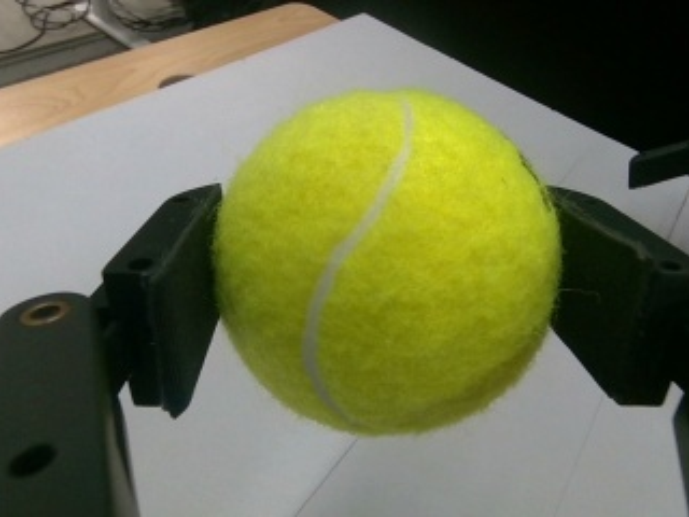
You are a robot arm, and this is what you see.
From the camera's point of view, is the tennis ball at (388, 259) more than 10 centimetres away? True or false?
false
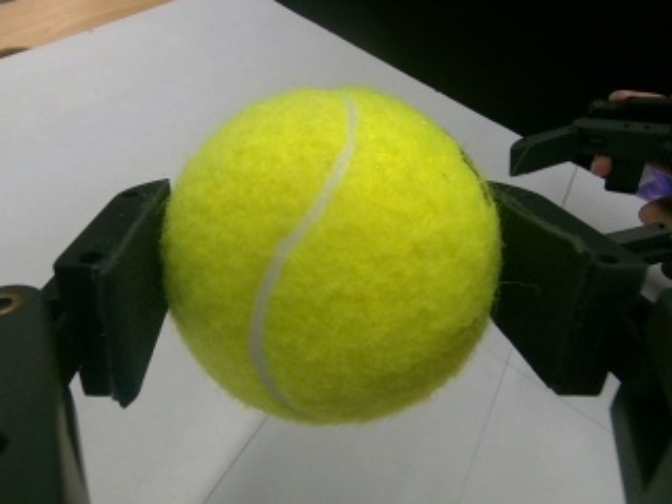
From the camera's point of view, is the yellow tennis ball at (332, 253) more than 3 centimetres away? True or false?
true
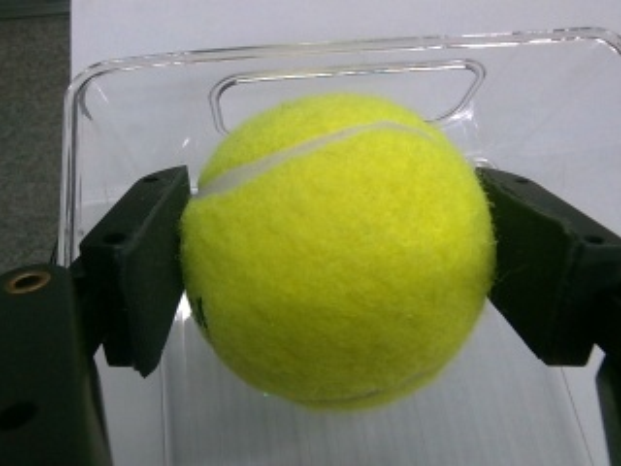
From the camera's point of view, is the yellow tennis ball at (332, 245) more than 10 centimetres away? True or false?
false
